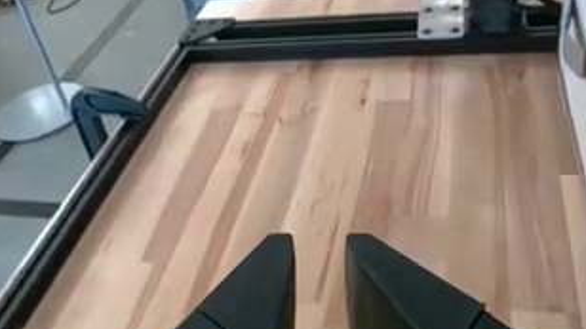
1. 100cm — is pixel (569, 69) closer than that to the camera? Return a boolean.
true
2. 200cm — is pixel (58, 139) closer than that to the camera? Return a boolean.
false
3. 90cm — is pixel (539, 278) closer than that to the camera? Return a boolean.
true
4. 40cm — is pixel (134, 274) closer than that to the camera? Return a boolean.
false
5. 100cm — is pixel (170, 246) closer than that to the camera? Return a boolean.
true
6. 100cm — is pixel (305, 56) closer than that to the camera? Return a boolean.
true
